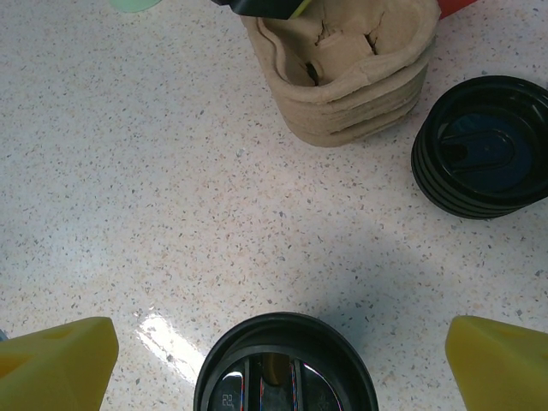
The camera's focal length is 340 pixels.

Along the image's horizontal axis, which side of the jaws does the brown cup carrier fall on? right
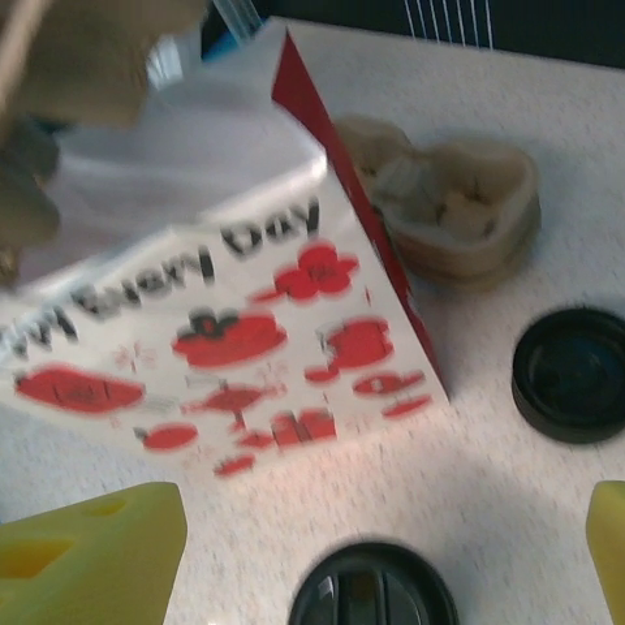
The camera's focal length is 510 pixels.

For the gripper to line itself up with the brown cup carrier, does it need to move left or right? right
